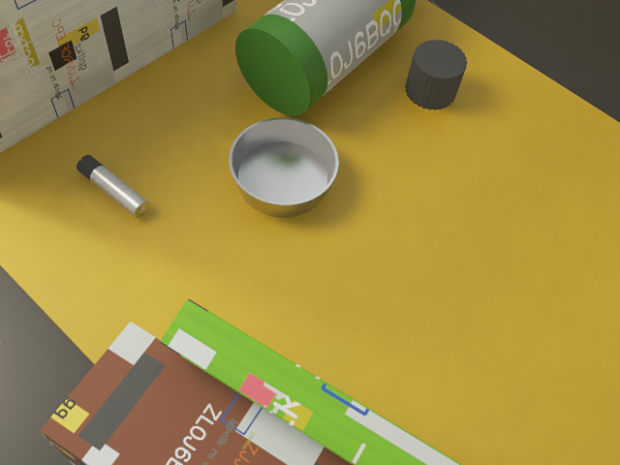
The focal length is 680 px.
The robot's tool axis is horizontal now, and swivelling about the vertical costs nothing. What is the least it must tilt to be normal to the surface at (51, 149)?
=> roughly 90°
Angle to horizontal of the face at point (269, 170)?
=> roughly 0°
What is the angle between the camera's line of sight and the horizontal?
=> roughly 58°
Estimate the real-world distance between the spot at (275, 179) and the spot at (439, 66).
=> roughly 0.114m
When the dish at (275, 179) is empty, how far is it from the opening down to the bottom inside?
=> roughly 0.015m
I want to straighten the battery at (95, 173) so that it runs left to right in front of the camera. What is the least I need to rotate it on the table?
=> roughly 40°
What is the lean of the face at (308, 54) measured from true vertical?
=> roughly 49°
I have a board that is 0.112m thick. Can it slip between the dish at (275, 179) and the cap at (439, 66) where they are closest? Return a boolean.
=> false
